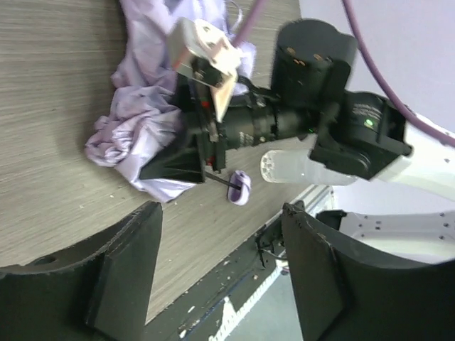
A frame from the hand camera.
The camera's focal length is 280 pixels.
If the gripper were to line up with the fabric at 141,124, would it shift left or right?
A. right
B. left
B.
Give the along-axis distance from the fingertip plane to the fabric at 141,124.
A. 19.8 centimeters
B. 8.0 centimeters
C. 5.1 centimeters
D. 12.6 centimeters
D.
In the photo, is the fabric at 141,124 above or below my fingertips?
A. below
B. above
B.
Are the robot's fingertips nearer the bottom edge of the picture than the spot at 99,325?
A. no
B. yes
A.
